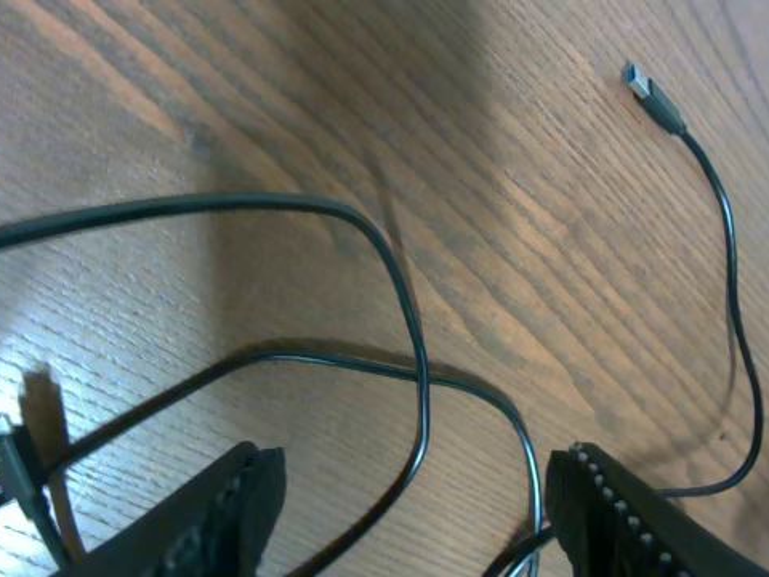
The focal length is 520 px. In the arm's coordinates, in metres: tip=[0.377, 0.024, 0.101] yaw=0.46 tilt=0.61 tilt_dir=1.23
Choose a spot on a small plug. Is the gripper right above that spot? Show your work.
Small plug: at (651, 96)
Where the gripper would land: (283, 367)
Gap right in the image ≈ 0.179 m
Gap up in the image ≈ 0.123 m
Image right, in the arm's axes = (cos(yaw), sin(yaw)) = (cos(0.46), sin(0.46)) = (0.896, 0.444)
Image up, in the arm's axes = (-sin(yaw), cos(yaw)) = (-0.444, 0.896)
Move = gap right * image right + gap up * image up = 0.179 * (0.896, 0.444) + 0.123 * (-0.444, 0.896) = (0.106, 0.190) m
Goal = tip + move = (0.377, 0.024) + (0.106, 0.190) = (0.483, 0.214) m
Length of the move = sqrt(0.106^2 + 0.190^2) = 0.218 m
Lined up (within 0.02 m)? 0.218 >= 0.02, so no
